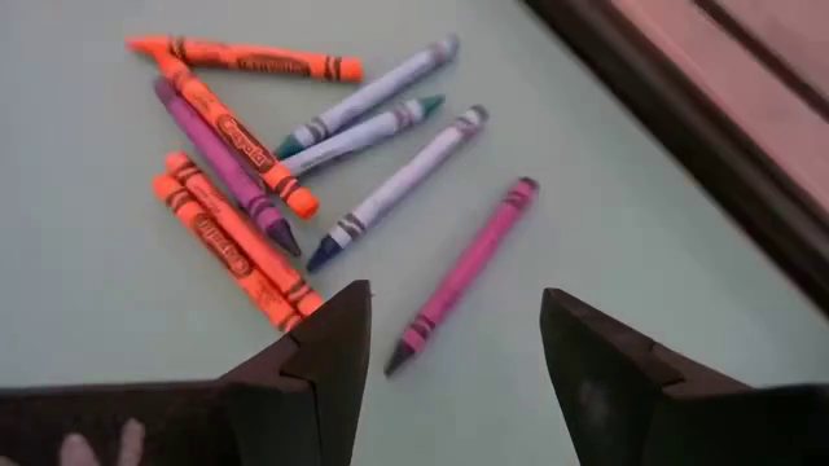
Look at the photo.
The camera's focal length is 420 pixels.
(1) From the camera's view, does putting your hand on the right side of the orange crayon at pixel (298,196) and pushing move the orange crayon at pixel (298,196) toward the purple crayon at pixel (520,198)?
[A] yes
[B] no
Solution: B
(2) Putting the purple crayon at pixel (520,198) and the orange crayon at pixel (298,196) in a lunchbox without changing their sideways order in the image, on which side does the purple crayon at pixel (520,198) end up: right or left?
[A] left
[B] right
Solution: B
